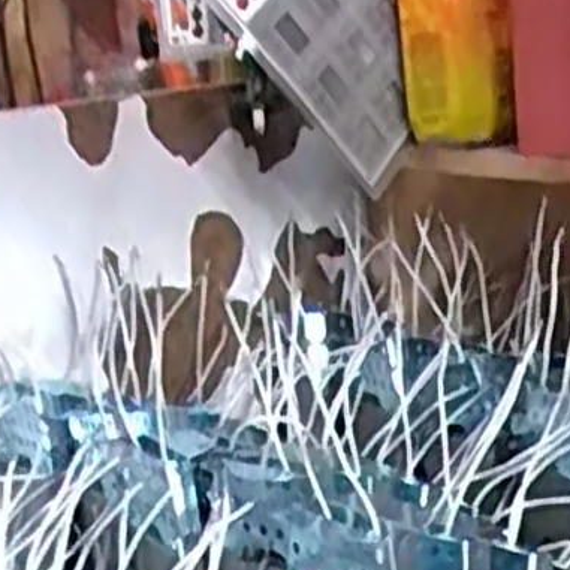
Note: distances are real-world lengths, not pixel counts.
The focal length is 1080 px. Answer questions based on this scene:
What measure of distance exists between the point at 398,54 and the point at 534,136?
11.0 centimetres

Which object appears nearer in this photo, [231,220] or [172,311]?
[172,311]

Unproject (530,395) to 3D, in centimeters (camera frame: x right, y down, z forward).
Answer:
(13.1, 5.9, 57.1)

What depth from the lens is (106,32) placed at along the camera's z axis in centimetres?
119.9

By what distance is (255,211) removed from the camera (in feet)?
2.359

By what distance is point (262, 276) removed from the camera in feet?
2.399

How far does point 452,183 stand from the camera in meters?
0.746

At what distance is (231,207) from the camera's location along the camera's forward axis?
713mm

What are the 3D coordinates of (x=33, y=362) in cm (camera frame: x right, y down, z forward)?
(-14.8, 4.6, 64.4)

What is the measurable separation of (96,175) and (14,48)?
570 mm

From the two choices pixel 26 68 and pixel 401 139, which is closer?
pixel 401 139

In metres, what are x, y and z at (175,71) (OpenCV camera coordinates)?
(-0.074, -0.145, 0.753)

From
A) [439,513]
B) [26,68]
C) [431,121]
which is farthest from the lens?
[26,68]

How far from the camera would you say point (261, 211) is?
720mm

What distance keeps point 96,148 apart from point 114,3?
1.865 ft

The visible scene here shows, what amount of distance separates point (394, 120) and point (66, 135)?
20.6 centimetres

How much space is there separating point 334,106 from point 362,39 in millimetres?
46

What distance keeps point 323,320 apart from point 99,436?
0.205 m

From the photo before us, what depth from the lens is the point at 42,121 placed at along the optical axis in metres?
0.620

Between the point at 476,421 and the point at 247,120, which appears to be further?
the point at 247,120

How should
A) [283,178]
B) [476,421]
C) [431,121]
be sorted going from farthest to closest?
1. [283,178]
2. [431,121]
3. [476,421]

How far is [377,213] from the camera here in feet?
2.423

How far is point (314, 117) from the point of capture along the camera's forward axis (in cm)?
66.2
